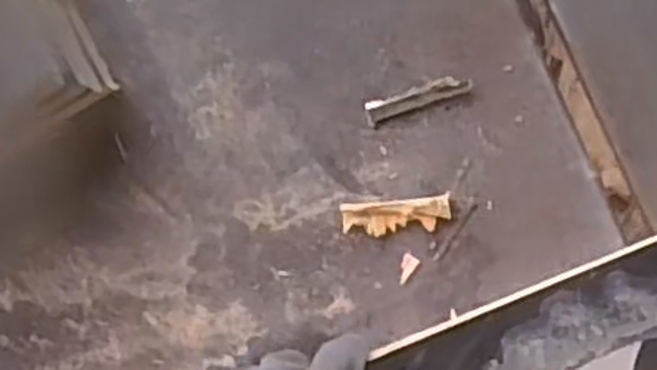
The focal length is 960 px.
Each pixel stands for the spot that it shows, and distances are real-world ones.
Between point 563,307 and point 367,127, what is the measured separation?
154 millimetres

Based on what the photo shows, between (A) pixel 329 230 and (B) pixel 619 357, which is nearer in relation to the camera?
(B) pixel 619 357

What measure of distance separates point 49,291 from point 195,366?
105mm

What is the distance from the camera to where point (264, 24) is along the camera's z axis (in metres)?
0.57

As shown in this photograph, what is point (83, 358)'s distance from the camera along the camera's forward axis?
0.59 meters

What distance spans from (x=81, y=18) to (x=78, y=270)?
0.15m

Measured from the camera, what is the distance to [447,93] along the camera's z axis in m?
0.55

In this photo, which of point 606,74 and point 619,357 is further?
point 606,74

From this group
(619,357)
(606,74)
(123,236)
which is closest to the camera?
(619,357)

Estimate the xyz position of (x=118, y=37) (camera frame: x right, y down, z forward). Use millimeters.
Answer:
(-127, -89, 593)

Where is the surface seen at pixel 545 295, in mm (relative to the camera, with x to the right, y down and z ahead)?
(114, 58, 492)

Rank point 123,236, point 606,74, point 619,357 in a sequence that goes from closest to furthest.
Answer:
point 619,357 → point 606,74 → point 123,236

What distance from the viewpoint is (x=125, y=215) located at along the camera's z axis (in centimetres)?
58.8

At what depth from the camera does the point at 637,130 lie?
0.53m

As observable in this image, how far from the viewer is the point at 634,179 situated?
0.53m

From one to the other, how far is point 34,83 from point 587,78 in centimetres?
30.9

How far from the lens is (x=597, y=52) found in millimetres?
533

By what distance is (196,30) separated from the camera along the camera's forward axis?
22.93 inches

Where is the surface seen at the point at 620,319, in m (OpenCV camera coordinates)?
(0.151, 0.069, 0.482)

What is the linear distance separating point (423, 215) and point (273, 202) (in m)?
0.09

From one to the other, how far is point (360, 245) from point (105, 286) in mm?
162

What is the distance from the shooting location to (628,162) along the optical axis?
530 millimetres
